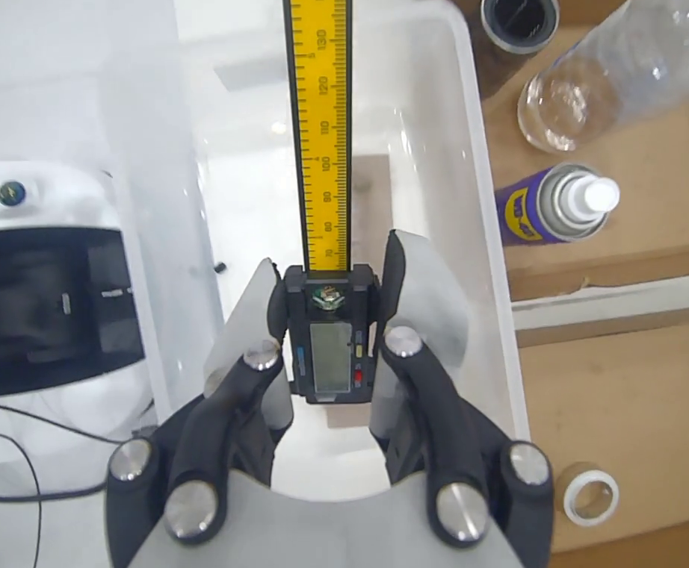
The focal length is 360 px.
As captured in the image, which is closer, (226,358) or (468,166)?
(226,358)

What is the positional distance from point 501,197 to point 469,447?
202 mm

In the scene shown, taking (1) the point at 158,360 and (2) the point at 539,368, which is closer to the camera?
(1) the point at 158,360

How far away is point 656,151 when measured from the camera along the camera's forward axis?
289mm

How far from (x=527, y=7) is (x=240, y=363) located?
0.270 metres

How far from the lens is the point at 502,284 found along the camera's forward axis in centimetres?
19.2

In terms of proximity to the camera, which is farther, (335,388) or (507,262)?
(507,262)

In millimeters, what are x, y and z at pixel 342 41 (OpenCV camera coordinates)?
(0, -58, 82)

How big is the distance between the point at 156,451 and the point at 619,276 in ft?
0.954

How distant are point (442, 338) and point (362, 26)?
0.184 m

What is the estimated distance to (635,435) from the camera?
30.5 cm

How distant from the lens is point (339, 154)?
9.8cm

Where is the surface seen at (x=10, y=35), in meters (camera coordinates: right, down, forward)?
(-0.896, -0.665, 0.825)

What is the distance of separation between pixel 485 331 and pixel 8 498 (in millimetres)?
1363

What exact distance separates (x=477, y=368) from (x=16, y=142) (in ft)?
3.950

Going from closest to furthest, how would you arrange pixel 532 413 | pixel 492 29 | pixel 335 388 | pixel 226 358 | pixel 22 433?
1. pixel 226 358
2. pixel 335 388
3. pixel 492 29
4. pixel 532 413
5. pixel 22 433

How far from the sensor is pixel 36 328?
0.687 metres

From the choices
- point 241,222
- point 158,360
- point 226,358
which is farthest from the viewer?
point 241,222

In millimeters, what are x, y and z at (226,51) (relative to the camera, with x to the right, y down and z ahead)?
(-62, -123, 179)

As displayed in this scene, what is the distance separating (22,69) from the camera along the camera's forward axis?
831mm

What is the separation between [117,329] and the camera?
73.7 centimetres

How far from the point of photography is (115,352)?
28.41 inches

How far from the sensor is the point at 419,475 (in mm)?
65
